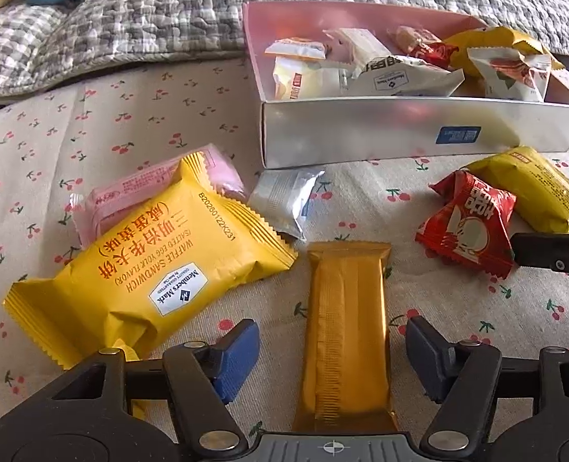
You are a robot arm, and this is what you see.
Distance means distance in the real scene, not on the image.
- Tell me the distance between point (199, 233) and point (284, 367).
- 2.6 inches
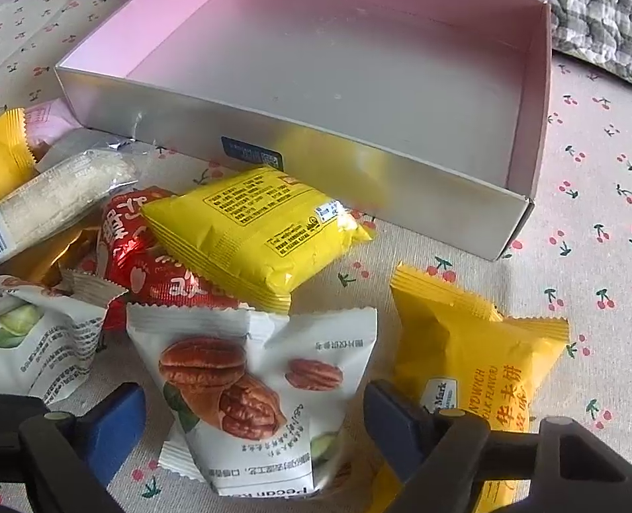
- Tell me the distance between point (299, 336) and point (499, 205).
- 4.2 inches
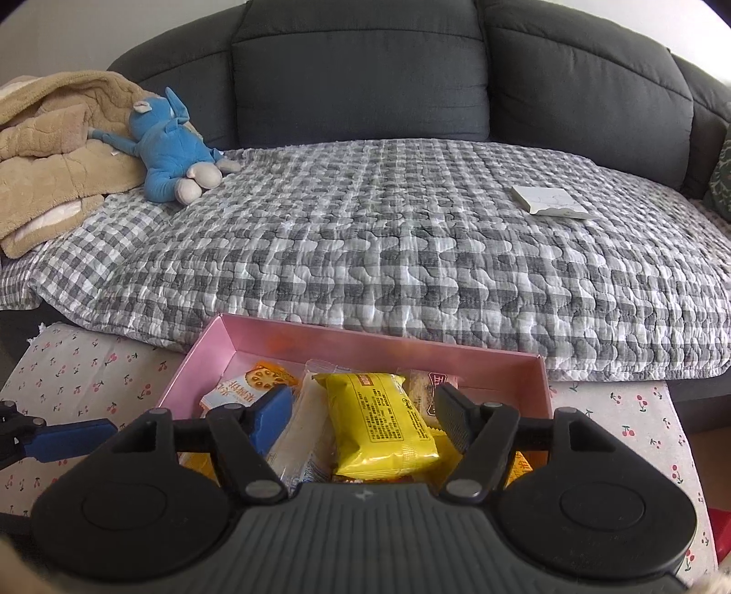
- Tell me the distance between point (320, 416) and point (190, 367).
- 4.1 inches
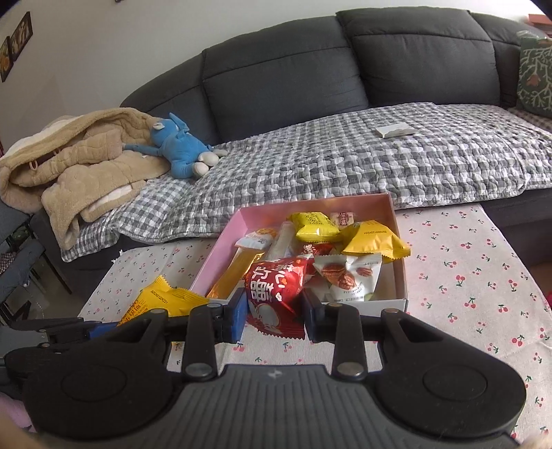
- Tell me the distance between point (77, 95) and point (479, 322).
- 81.4 inches
